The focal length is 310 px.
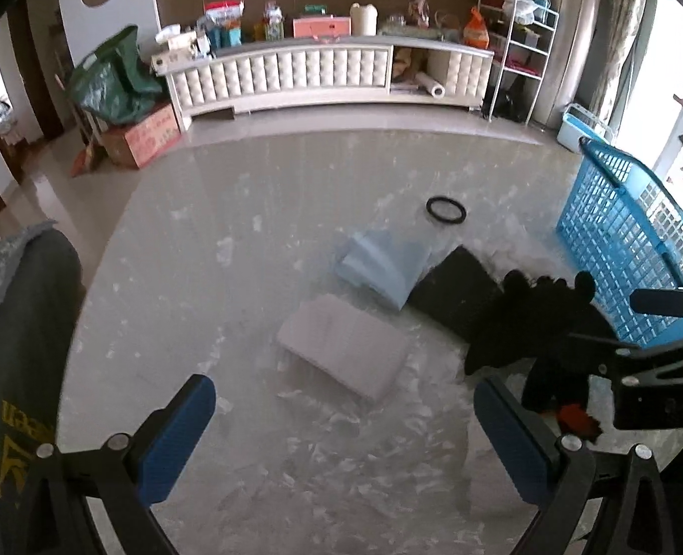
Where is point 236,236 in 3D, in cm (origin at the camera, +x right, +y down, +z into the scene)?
(-10.8, -4.3, 30.4)

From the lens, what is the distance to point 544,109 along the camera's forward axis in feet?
4.42

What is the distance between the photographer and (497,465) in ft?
0.57

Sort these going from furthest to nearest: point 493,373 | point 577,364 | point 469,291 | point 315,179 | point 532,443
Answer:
point 315,179 → point 469,291 → point 493,373 → point 577,364 → point 532,443

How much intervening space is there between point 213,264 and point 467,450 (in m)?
0.28

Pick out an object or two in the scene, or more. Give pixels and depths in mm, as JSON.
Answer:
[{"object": "glossy marbled tabletop", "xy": [248, 262], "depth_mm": 284}]

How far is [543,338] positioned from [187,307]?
29.8 cm

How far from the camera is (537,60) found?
1124 millimetres

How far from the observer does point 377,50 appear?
44.85 inches

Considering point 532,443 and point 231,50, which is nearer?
point 532,443

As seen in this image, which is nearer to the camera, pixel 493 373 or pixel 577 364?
pixel 577 364

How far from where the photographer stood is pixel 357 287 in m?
0.27

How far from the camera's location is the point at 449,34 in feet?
3.65

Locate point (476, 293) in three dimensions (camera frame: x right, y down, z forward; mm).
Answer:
(120, 13, 254)

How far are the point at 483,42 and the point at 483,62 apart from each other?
0.418 ft

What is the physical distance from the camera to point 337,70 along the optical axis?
1.21 meters

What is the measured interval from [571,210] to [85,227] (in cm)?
148.4

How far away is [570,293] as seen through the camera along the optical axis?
0.20 meters
